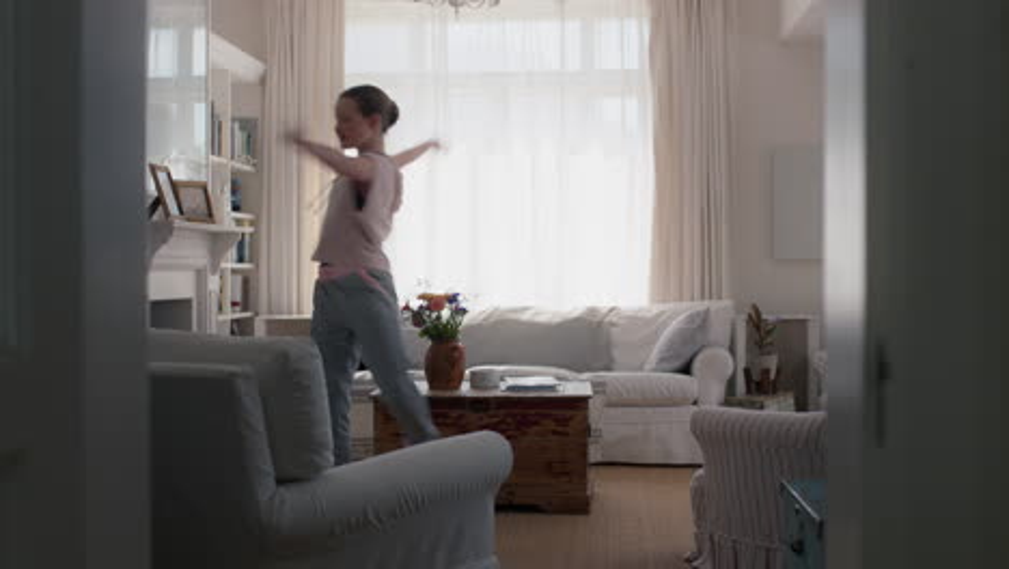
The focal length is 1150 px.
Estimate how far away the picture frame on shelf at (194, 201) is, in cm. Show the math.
Edge pixels: (193, 180), (193, 221)
True size ≈ 20.0 cm
Size in pixels = 221 - 180 = 41 px
Distance = focal length × true size / size in pixels = 1150 × 20.0 / 41 = 561.0 cm
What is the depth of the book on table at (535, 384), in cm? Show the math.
Edge pixels: (502, 384), (560, 383)
True size ≈ 23.8 cm
Size in pixels = √((560 - 502)² + (384 - 383)²) = 58 px
Distance = focal length × true size / size in pixels = 1150 × 23.8 / 58 = 471.9 cm
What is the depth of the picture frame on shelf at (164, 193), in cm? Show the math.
Edge pixels: (158, 163), (173, 218)
True size ≈ 25.6 cm
Size in pixels = √((173 - 158)² + (218 - 163)²) = 57 px
Distance = focal length × true size / size in pixels = 1150 × 25.6 / 57 = 516.5 cm
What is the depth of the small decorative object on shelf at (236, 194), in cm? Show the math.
Edge pixels: (236, 178), (236, 212)
True size ≈ 21.0 cm
Size in pixels = 212 - 178 = 34 px
Distance = focal length × true size / size in pixels = 1150 × 21.0 / 34 = 710.3 cm
